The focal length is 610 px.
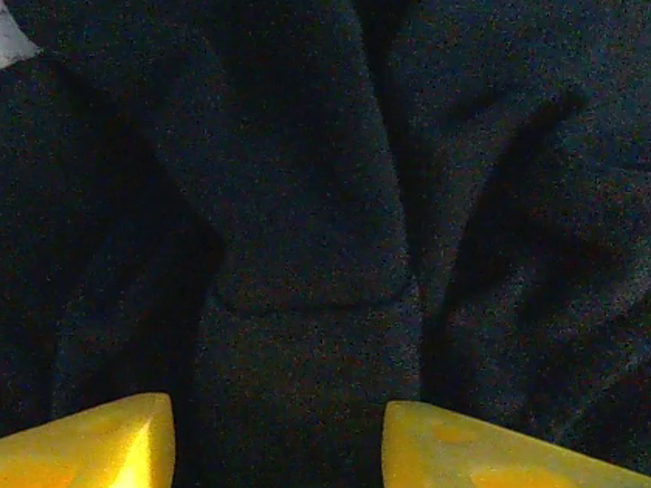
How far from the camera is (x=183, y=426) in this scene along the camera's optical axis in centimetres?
9.7

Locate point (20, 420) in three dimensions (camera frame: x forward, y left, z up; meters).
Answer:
(0.103, 0.054, -0.031)

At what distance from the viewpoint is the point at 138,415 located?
0.081 metres

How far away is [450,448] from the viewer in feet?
0.249

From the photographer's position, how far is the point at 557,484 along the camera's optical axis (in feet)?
0.238

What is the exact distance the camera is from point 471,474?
0.071 m

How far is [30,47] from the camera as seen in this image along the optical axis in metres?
0.121

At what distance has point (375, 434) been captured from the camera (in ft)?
0.304

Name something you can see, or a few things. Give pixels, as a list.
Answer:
- t-shirt [285, 149]

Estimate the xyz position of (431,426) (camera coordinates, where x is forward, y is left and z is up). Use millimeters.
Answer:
(82, -14, -24)

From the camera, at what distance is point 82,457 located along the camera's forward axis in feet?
0.230

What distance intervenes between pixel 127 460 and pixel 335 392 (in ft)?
0.107
